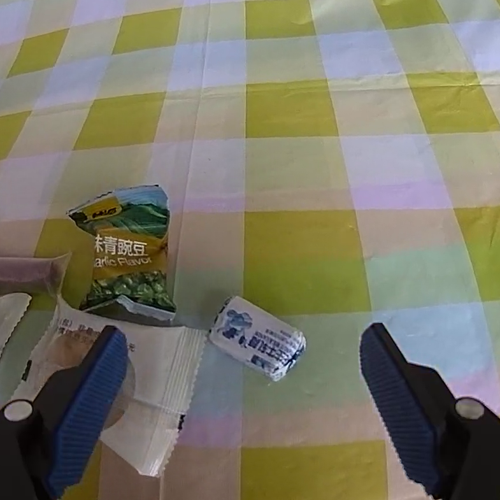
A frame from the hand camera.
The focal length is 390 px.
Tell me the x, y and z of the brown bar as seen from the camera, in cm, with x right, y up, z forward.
(-11.1, -2.0, 17.1)
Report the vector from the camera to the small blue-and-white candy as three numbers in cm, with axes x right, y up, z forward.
(0.6, -4.1, 14.5)
